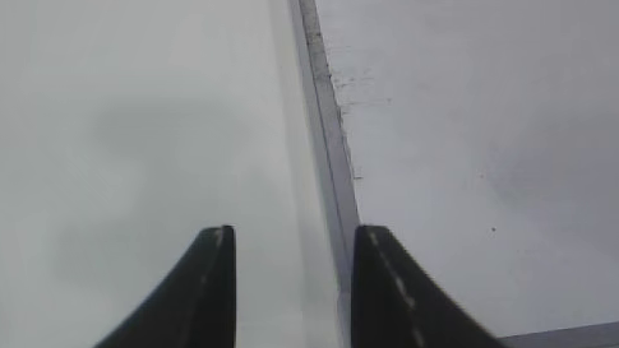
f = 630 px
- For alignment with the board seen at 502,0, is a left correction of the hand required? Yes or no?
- No.
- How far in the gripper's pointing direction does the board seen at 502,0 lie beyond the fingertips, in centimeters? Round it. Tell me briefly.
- About 33 centimeters.
